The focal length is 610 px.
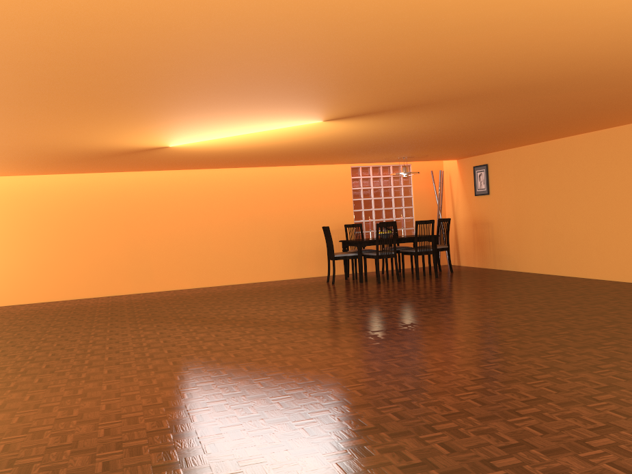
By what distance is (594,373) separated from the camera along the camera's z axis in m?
3.26

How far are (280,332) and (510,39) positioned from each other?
2958 millimetres

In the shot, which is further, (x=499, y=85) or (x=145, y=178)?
(x=145, y=178)

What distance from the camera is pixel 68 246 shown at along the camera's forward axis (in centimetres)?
836

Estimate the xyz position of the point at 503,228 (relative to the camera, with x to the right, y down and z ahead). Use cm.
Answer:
(269, -12, 879)

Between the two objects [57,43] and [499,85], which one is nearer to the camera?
[57,43]

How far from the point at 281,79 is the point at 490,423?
6.90 ft

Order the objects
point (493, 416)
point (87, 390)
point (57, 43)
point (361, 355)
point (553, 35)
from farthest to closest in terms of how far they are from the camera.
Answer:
point (361, 355), point (87, 390), point (553, 35), point (493, 416), point (57, 43)

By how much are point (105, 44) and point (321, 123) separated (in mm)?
2742

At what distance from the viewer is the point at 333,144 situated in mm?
6636

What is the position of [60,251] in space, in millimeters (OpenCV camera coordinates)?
(-3548, 204, 8336)

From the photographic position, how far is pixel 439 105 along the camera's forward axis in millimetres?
4625

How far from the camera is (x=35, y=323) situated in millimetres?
6324

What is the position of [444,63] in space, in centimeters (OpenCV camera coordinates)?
(70, -95, 332)

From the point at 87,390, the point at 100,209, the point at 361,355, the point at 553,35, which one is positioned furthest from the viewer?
the point at 100,209

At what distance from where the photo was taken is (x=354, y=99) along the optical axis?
4159 millimetres

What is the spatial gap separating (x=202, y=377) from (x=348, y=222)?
626 cm

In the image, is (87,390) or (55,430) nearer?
(55,430)

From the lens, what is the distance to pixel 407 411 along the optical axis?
9.21 ft

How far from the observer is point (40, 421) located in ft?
9.75

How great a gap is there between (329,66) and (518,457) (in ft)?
6.83

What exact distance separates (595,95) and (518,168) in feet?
12.3

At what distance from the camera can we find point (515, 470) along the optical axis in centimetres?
211
